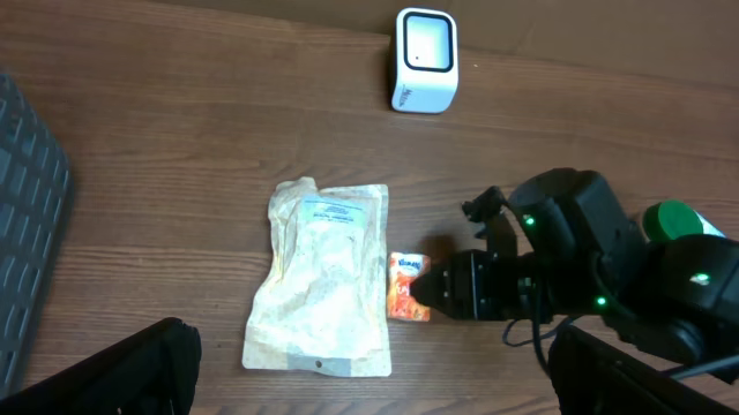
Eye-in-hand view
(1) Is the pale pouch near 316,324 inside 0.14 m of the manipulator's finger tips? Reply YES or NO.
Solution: NO
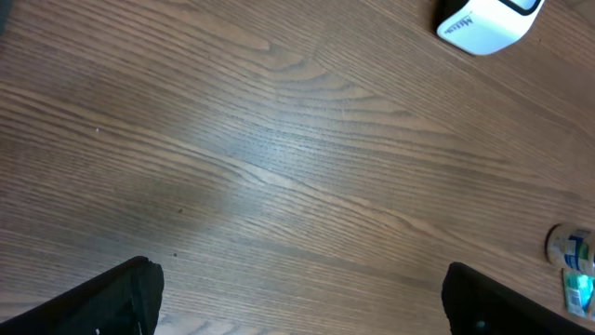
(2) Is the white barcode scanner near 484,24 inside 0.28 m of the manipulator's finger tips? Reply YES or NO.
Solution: NO
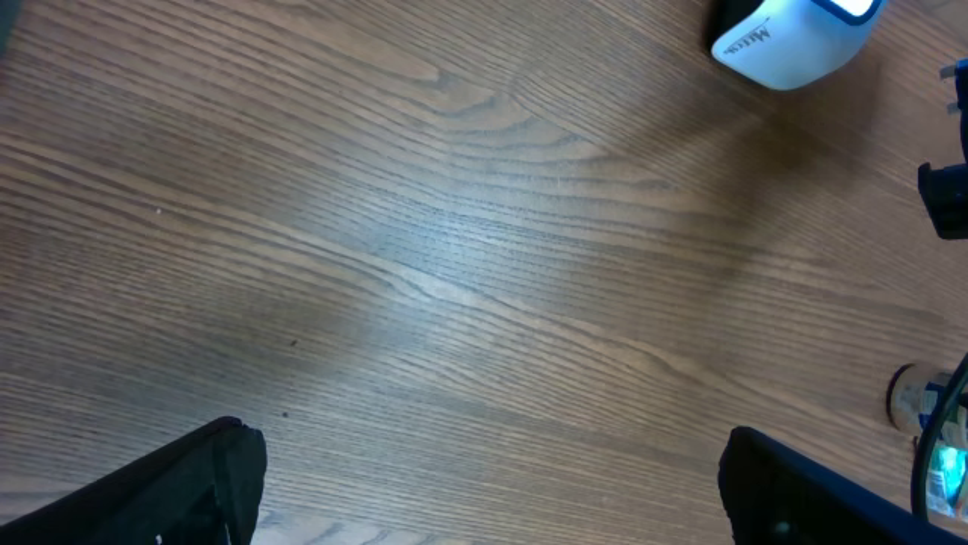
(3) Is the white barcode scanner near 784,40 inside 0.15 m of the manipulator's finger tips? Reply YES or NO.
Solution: NO
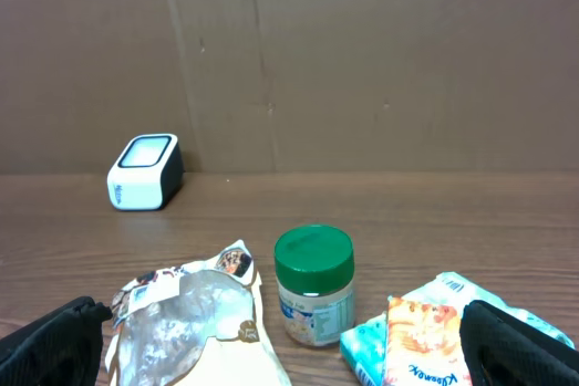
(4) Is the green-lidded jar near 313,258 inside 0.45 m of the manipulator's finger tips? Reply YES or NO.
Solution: YES
